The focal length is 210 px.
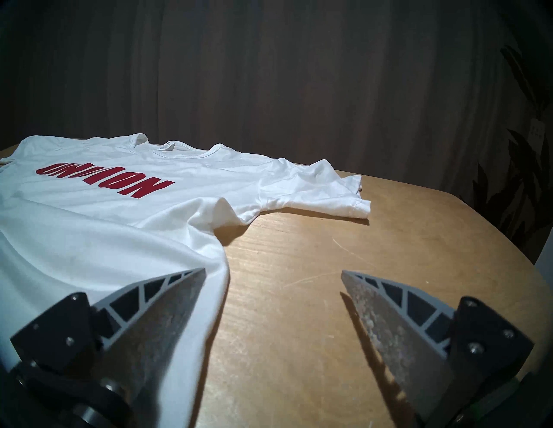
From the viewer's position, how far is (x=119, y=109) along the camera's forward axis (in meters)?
0.997

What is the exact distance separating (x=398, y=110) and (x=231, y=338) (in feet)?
3.410

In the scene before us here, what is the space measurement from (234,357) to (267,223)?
12.3 centimetres

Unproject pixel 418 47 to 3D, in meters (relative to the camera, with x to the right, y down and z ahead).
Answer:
(0.596, -0.677, 0.693)

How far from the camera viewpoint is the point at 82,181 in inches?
8.85

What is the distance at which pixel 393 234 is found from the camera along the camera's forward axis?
0.684ft

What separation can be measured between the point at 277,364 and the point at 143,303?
0.202ft

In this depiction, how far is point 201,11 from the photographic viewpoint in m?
0.765

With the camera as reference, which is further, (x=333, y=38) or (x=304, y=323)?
(x=333, y=38)

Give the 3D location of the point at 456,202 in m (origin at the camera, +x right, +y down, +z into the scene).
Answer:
(0.341, -0.018, 0.345)

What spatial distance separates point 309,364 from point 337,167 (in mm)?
993

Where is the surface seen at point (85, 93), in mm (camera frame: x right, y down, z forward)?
(-1080, -686, 967)

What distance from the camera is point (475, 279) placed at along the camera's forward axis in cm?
15.3

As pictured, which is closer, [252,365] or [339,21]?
[252,365]

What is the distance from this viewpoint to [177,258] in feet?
0.437

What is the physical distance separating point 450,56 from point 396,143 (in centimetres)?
45.4

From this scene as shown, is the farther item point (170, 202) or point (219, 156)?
point (219, 156)

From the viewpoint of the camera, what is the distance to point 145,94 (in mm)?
936

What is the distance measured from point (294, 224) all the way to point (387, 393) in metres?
0.144

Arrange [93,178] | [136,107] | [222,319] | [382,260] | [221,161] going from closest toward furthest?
[222,319], [382,260], [93,178], [221,161], [136,107]

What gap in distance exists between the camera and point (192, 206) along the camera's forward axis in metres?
0.148

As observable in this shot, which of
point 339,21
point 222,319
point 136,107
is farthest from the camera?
point 136,107

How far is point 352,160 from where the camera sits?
3.162 feet
